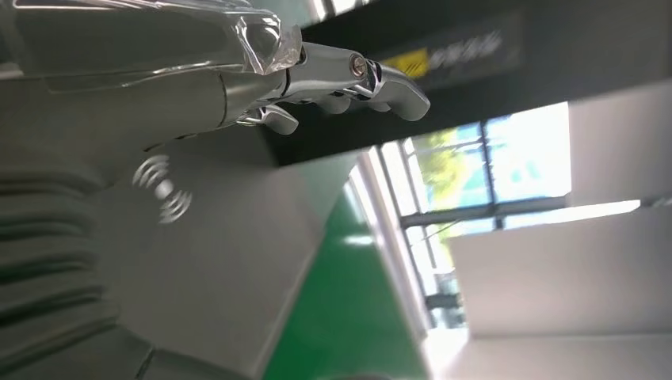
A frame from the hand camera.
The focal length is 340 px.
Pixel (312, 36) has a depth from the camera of 35 cm.
